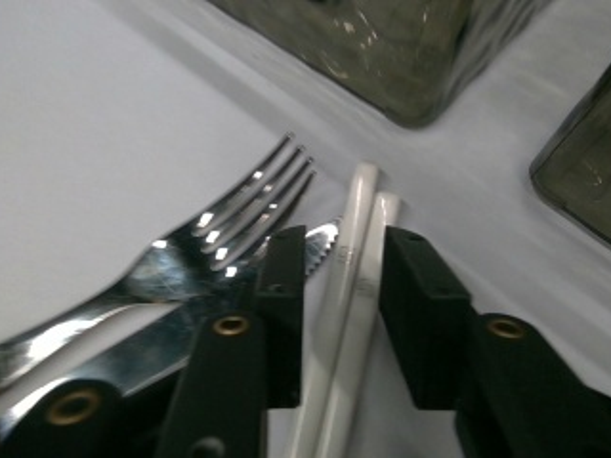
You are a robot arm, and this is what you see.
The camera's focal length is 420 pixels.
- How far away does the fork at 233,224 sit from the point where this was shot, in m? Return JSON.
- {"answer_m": 0.127}
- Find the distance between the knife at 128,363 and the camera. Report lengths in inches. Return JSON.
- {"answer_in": 3.7}
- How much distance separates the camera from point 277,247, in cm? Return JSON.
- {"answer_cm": 8.6}
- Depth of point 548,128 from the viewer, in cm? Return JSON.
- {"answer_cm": 13.4}
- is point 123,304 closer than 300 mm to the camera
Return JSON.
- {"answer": true}
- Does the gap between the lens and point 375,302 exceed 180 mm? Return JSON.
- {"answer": false}
